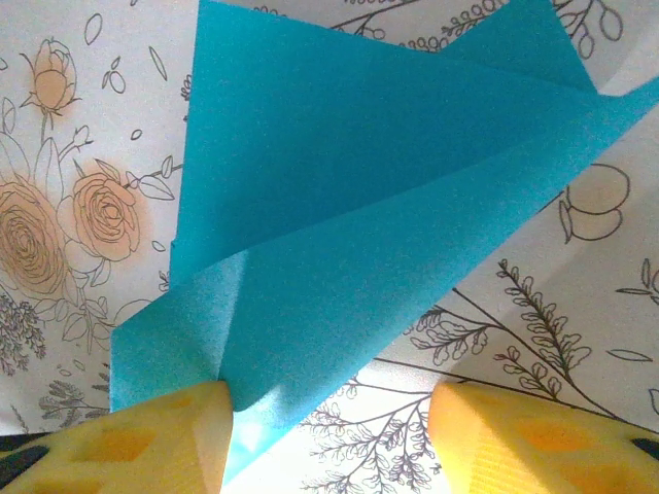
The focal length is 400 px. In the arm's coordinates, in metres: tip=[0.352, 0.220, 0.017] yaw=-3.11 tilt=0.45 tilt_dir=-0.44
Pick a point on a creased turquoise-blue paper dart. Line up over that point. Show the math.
Creased turquoise-blue paper dart: pixel (360, 169)
Where the gripper would land: (337, 399)
Offset right in the picture ≈ 0.007 m
Offset up in the picture ≈ 0.053 m
Picture right, in the arm's axes = (cos(yaw), sin(yaw)) = (cos(-3.11), sin(-3.11)) = (-1.000, -0.032)
Picture up, in the arm's axes = (-sin(yaw), cos(yaw)) = (0.032, -1.000)
Move = offset right · picture right + offset up · picture up = 0.007 · (-1.000, -0.032) + 0.053 · (0.032, -1.000) = (-0.005, -0.053) m
Target = tip + move = (0.352, 0.220) + (-0.005, -0.053) = (0.347, 0.167) m
Distance to move = √((-0.005)² + (-0.053)²) = 0.053 m
Lined up already (within 0.02 m)? 0.053 ≥ 0.02, so no
